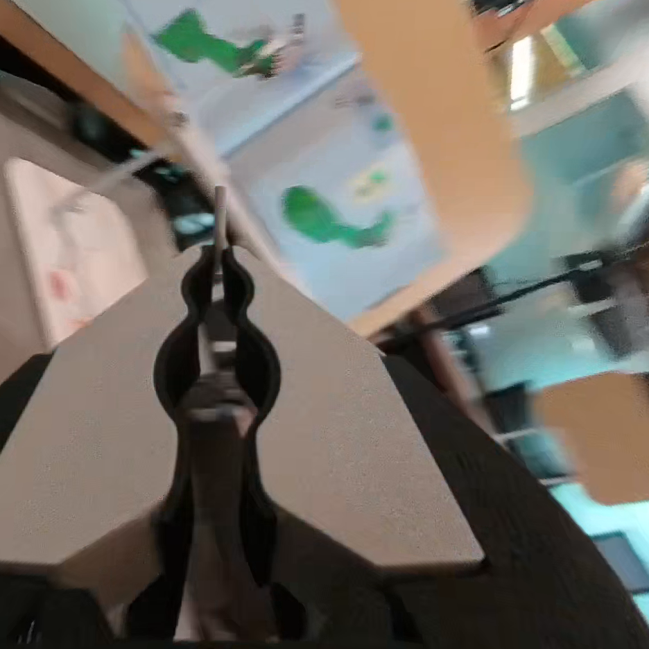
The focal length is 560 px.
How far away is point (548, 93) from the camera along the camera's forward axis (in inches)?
152.43

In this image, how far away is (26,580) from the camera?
0.194 feet

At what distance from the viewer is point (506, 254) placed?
12.760ft

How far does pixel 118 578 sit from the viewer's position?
0.067 meters

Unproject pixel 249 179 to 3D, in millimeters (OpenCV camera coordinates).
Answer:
(-61, -111, 413)

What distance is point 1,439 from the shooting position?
7.3cm

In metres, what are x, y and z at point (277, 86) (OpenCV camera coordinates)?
(-0.038, -0.174, 0.397)

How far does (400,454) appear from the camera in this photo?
0.082 m

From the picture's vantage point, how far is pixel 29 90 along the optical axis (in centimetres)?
53.3

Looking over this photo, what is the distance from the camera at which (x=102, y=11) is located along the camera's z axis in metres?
0.577

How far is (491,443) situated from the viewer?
0.086 meters
